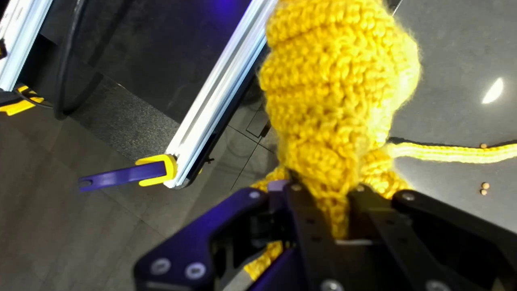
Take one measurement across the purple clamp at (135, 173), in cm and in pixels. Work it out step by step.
Physical size ≈ 9.3 cm
Endpoints: (79, 186), (176, 165)
Size in pixels = √((176 − 79)² + (186 − 165)²) = 99 px
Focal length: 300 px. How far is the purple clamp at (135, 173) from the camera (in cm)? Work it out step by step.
Depth = focal length × physical size / size in pixels = 300 × 9.3 / 99 = 28.2 cm
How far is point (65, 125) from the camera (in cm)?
151.4
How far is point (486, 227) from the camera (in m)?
0.103
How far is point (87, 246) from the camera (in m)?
1.502
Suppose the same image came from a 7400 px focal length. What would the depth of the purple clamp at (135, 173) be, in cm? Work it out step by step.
Depth = focal length × physical size / size in pixels = 7400 × 9.3 / 99 = 695.2 cm
